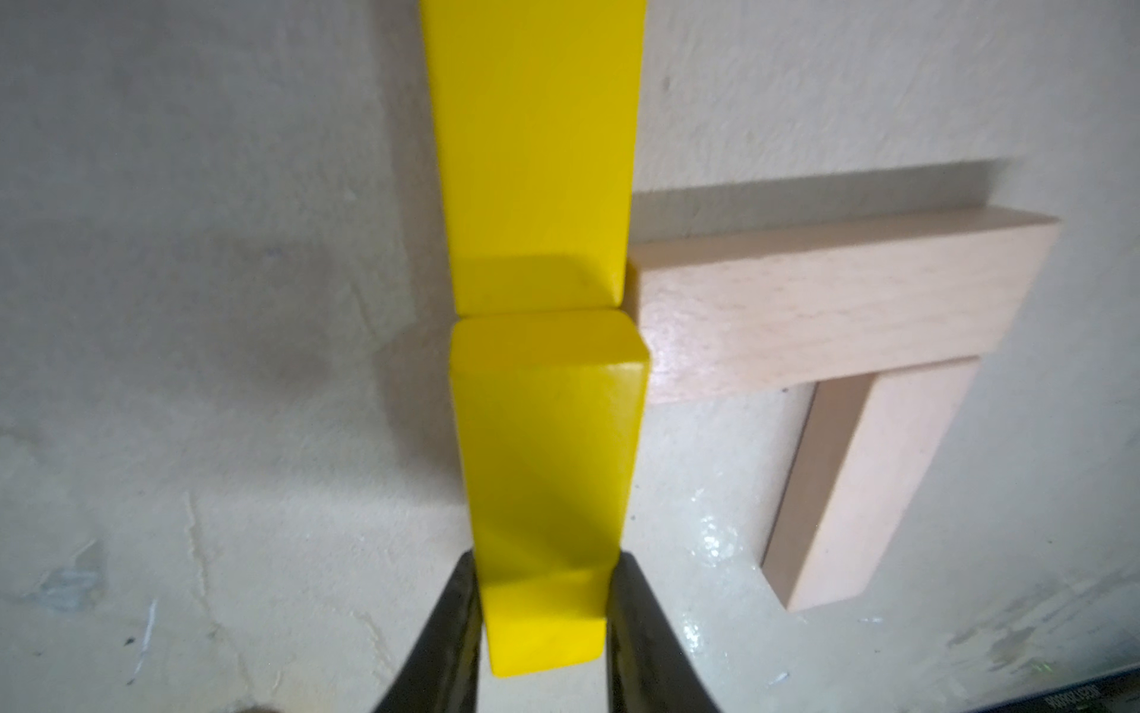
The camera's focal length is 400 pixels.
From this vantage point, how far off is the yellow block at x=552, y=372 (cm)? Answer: 6.6 centimetres, roughly.
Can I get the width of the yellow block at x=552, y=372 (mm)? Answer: 32 millimetres, roughly.
